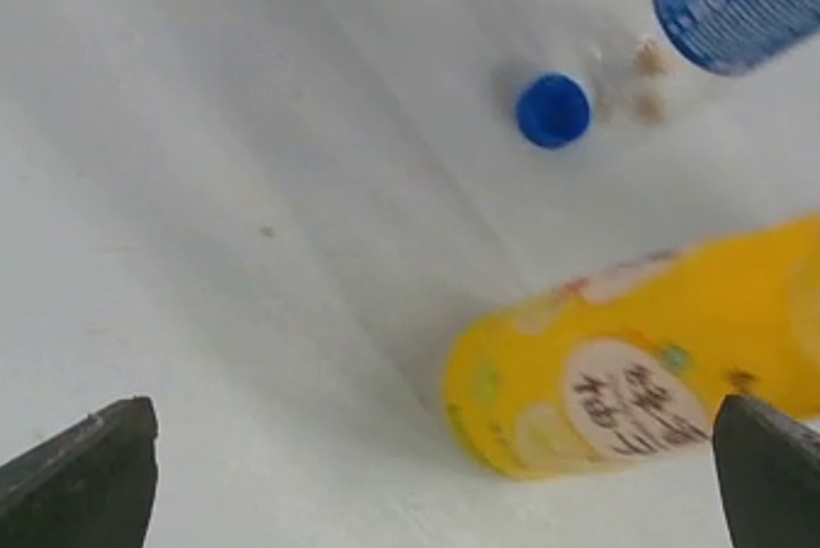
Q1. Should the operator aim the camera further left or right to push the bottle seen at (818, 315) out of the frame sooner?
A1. Left.

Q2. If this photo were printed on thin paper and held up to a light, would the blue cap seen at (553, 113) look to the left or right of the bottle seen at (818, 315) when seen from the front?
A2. Left.

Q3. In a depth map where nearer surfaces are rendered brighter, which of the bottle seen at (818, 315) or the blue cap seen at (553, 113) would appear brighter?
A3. The bottle.

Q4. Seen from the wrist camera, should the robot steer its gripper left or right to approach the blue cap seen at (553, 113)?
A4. Right.

